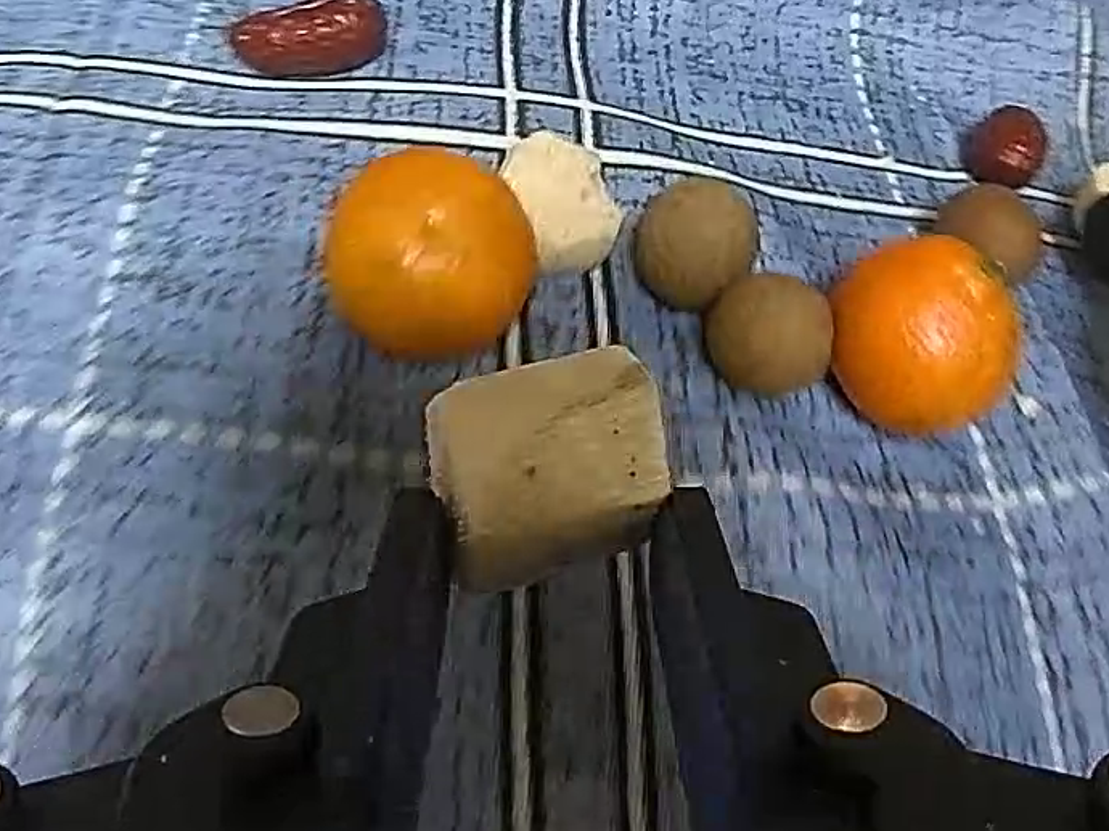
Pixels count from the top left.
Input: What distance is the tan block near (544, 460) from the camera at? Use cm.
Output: ~11.2 centimetres.
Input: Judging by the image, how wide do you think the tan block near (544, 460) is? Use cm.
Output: ~2.7 centimetres.
